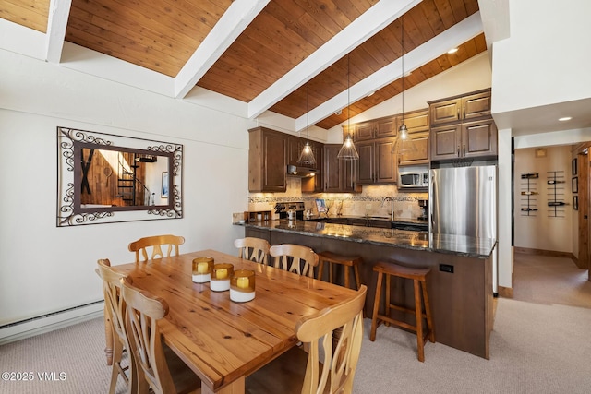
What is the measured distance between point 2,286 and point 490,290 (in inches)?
175

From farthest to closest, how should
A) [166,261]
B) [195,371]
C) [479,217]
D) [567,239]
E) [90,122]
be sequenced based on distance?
[567,239], [479,217], [90,122], [166,261], [195,371]

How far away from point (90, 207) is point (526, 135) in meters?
5.83

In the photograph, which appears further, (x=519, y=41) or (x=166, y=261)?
(x=519, y=41)

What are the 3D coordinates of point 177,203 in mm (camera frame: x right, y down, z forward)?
(-1554, 85, 3488)

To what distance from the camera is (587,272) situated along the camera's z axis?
14.9 feet

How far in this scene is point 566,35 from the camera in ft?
8.44

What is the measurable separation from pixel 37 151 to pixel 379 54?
4.17 meters

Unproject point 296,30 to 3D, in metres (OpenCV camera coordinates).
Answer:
(0.02, -1.92, 3.05)

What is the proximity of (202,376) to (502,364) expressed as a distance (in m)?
2.43

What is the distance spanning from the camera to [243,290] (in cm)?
142

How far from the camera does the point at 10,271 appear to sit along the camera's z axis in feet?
7.86

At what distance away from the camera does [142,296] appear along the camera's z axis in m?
1.02

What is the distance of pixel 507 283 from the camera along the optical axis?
11.6ft

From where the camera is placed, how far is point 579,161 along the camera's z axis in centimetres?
471

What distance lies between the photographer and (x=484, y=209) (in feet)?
11.3

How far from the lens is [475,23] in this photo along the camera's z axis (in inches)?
129

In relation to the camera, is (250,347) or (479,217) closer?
(250,347)

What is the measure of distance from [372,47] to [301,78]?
3.47 feet

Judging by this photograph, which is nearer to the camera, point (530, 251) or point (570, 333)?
point (570, 333)

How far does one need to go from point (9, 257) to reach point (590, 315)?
19.6 feet

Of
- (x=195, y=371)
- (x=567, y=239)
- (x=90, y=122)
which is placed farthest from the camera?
(x=567, y=239)

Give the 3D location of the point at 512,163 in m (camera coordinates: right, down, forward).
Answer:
(2.93, -0.45, 3.58)
